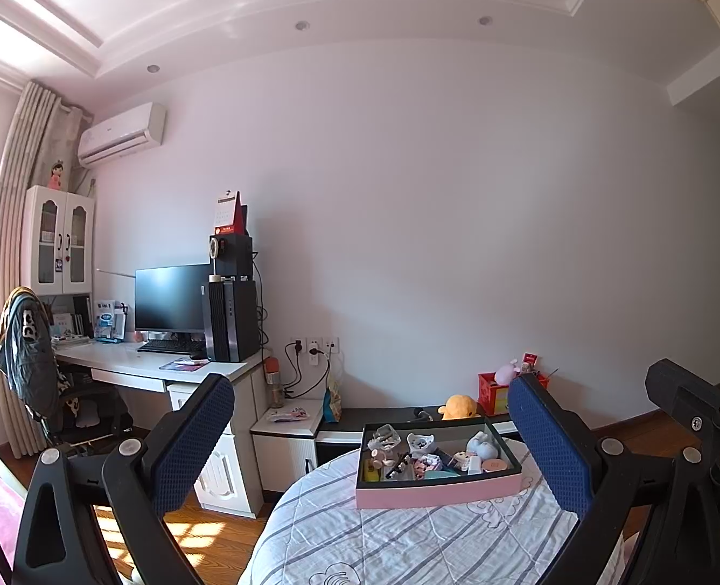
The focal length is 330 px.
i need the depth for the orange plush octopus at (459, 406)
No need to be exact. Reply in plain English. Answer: From where the picture was taken, the orange plush octopus at (459, 406) is about 1.4 metres away.
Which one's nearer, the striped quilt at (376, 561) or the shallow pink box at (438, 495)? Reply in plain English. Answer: For the striped quilt at (376, 561) versus the shallow pink box at (438, 495), closer to the camera is the striped quilt.
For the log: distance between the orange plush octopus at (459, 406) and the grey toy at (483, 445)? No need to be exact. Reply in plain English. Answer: From the orange plush octopus at (459, 406) to the grey toy at (483, 445) it is 0.9 metres.
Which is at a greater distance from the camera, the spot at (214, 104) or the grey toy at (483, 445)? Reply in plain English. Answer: Of the pair the spot at (214, 104) and the grey toy at (483, 445), the one farther out is the spot at (214, 104).
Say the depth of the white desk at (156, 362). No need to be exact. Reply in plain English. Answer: By my estimate, the white desk at (156, 362) is 1.4 metres from the camera.
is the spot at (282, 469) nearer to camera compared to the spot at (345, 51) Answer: yep
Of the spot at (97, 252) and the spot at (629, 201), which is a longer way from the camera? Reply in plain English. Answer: Of the spot at (97, 252) and the spot at (629, 201), the more remote from the camera is the spot at (97, 252).
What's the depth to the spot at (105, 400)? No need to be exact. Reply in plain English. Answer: The spot at (105, 400) has a depth from the camera of 1.3 metres.
